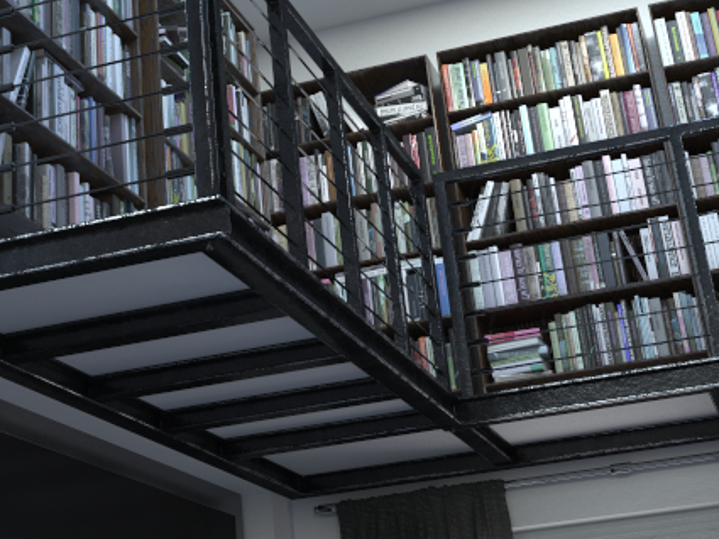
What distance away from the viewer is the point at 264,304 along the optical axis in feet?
12.6

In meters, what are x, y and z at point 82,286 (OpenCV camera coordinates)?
(-0.68, 0.04, 3.68)

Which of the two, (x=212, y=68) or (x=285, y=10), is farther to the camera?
(x=285, y=10)

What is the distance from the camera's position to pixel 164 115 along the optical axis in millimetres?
4906

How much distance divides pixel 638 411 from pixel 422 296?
38.3 inches

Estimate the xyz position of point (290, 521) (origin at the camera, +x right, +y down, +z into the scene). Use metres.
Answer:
(-0.29, 1.01, 6.28)

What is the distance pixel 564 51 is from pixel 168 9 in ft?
10.2

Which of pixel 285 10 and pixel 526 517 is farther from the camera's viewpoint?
pixel 526 517

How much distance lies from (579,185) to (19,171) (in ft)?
9.41

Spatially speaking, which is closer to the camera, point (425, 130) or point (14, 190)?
point (14, 190)

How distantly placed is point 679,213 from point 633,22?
0.91 meters

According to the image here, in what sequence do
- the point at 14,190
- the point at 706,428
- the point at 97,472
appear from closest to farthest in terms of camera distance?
the point at 14,190 < the point at 97,472 < the point at 706,428

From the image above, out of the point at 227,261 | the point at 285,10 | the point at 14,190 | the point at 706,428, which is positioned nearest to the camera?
the point at 227,261

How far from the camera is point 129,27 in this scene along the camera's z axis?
183 inches

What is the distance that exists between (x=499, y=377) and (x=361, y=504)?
773 mm

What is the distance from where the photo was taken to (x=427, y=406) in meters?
4.93

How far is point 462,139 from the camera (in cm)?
629

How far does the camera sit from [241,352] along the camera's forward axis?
14.3ft

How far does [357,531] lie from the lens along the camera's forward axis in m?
6.13

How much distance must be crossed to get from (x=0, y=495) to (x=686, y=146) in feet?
10.5

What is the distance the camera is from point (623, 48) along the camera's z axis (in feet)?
20.2

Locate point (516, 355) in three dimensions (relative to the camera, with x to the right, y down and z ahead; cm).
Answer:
(61, 33, 597)

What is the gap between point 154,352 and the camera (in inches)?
170
